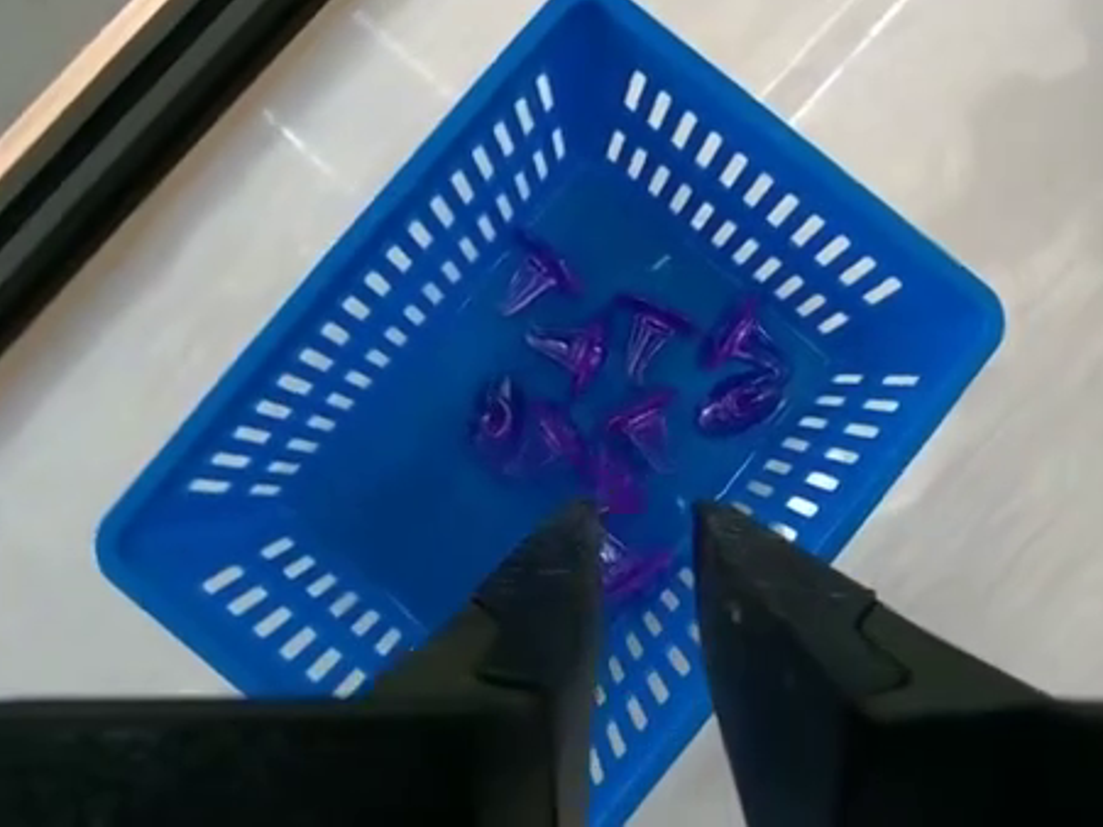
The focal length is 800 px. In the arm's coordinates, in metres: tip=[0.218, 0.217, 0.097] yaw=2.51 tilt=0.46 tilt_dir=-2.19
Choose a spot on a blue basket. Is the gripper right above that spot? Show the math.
Blue basket: pixel (549, 412)
Going straight down, the gripper lands at: (621, 510)
Gap right in the picture ≈ -0.018 m
Gap up in the picture ≈ 0.025 m
Picture right, in the arm's axes = (cos(yaw), sin(yaw)) = (cos(2.51), sin(2.51)) = (-0.807, 0.590)
Picture up, in the arm's axes = (-sin(yaw), cos(yaw)) = (-0.590, -0.807)
Move = gap right × picture right + gap up × picture up = -0.018 × (-0.807, 0.590) + 0.025 × (-0.590, -0.807) = (0.000, -0.031) m
Goal = tip + move = (0.218, 0.217) + (0.000, -0.031) = (0.218, 0.186) m
Length of the move = √(0.000² + (-0.031)²) = 0.031 m
Lined up (within 0.02 m)? 0.031 ≥ 0.02, so no
